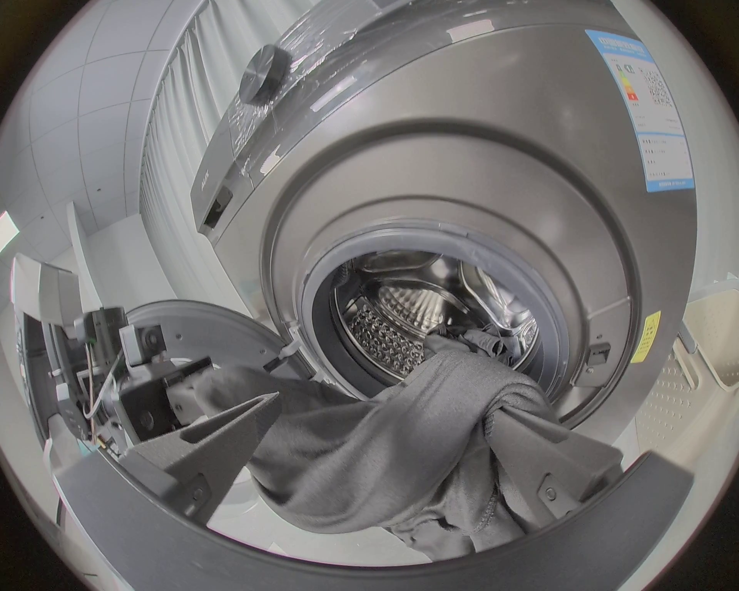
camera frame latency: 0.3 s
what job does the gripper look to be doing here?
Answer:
loading or unloading a washing machine
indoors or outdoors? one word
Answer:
indoors
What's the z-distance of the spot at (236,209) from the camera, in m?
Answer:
0.216 metres
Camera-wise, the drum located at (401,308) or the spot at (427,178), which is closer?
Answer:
the spot at (427,178)
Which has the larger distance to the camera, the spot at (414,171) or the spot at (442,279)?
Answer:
the spot at (442,279)
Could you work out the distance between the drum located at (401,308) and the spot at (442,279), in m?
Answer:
0.159 metres
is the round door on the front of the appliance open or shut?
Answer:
open
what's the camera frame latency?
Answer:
The camera frame latency is 0.3 s.
